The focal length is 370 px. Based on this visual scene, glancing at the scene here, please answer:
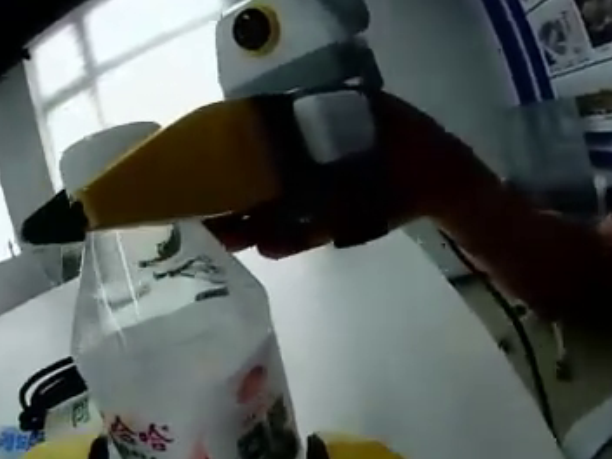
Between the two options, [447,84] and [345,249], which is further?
[447,84]

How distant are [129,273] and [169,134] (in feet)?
0.12

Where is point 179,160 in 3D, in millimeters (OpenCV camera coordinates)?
(-30, -17, 86)

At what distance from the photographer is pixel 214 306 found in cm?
9.1

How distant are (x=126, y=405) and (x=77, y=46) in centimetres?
313.9

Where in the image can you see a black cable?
(53,386)

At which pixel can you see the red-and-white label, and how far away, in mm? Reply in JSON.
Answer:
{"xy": [195, 419], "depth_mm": 83}

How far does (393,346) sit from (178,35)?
8.386 ft

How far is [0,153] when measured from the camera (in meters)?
2.41

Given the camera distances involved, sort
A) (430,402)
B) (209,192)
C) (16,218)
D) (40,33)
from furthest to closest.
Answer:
(16,218), (40,33), (430,402), (209,192)

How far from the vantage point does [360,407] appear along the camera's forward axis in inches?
8.74

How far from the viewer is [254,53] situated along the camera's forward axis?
0.18 m

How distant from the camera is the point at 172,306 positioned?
87mm

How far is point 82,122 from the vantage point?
2.38 meters

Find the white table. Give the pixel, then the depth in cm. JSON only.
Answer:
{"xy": [397, 348], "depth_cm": 28.6}

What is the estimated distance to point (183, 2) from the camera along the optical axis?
6.998ft

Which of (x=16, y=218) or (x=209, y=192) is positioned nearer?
(x=209, y=192)

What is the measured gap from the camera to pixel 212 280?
0.311 ft

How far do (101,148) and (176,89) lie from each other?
251.3 cm

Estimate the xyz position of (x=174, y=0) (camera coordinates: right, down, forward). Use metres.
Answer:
(-0.809, -1.654, 2.132)
